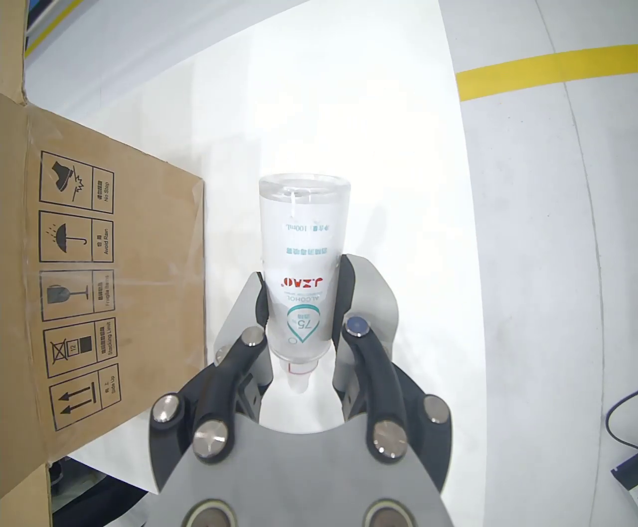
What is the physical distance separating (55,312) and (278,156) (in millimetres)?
227

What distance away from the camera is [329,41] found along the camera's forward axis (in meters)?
0.232

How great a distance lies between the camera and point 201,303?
286 mm

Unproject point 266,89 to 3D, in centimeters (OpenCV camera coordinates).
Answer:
(-5.6, -19.2, 25.7)

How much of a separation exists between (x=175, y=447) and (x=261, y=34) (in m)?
0.363

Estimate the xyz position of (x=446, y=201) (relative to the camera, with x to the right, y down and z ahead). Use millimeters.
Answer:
(115, -54, 209)

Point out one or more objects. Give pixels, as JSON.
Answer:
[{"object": "clear alcohol bottle", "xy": [301, 259]}]

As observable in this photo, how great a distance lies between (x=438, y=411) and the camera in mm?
64

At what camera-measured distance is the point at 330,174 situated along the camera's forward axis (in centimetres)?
24.1

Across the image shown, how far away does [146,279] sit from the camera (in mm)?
218

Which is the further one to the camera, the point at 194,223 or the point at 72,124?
the point at 194,223

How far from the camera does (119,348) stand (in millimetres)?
194

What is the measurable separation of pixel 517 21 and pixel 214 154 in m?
1.166

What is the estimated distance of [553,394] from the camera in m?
0.686

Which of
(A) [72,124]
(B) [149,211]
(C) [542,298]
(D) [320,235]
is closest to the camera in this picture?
(D) [320,235]

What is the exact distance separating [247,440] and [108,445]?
506 millimetres

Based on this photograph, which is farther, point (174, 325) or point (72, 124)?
point (174, 325)

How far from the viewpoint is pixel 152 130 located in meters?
0.307
